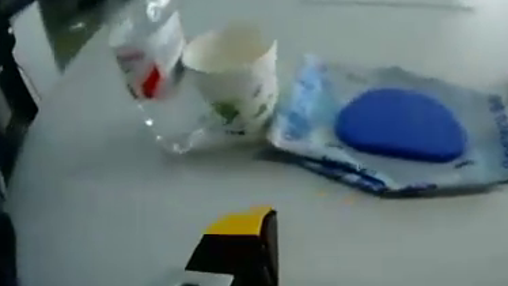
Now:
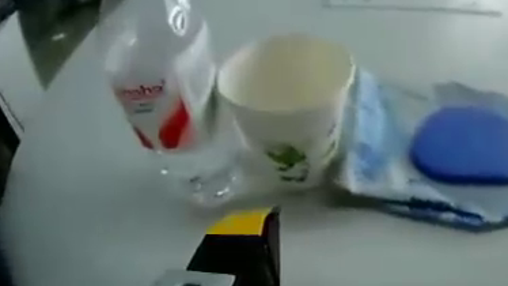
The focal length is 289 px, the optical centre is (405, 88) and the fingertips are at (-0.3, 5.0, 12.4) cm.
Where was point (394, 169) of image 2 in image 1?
[316, 133]
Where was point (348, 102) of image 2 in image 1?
[291, 79]
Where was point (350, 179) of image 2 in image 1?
[277, 136]
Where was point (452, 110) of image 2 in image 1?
[383, 91]
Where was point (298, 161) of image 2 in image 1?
[234, 116]
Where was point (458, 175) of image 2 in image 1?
[372, 144]
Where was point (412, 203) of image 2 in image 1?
[323, 161]
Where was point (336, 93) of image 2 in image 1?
[253, 62]
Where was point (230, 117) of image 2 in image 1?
[191, 80]
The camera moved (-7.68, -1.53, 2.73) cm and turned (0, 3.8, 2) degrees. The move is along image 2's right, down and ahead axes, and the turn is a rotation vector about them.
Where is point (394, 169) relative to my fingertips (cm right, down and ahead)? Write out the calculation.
Match in image 1: (316, 133)
Lens distortion: small
Corrected for the turn = (316, 133) rotated by (0, -3.8, -2) degrees = (296, 138)
Disparity in x = 296 - 394 = -98 px
Pixels from centre = 296 - 405 = -109 px
Depth = (focal length * move right - pixels from centre * move ahead) / disparity = (289 * (-7.68) - (-109) * 2.73) / (-98) = (-2219.52 - (-297.57)) / (-98) = -1921.95 / (-98) = 19.6 cm
Right of the camera = (x - centre x) * depth / focal length = (394 - 405) * 19.6 / 289 = -0.7 cm
Down from the camera = (y - centre y) * depth / focal length = (169 - 88) * 19.6 / 289 = 5.5 cm
From the fingertips = (right, down, depth) - fingertips = (-0.7, 5.5, 19.6) - (-0.3, 5.0, 12.4) = (-0.4, 0.5, 7.2) cm
Is that point where the fingertips would close? no
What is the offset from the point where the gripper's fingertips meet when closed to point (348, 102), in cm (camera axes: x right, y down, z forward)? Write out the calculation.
Match in image 1: (291, 79)
Lens distortion: too large to triangulate
Estimated depth: about 21.2 cm
Right of the camera = (x - centre x) * depth / focal length = (348 - 405) * 21.2 / 289 = -4.2 cm
Down from the camera = (y - centre y) * depth / focal length = (102 - 88) * 21.2 / 289 = 1.0 cm
From the fingertips = (right, down, depth) - fingertips = (-4.2, 1.0, 21.2) - (-0.3, 5.0, 12.4) = (-3.9, -4.0, 8.8) cm
Is that point where the fingertips would close? no
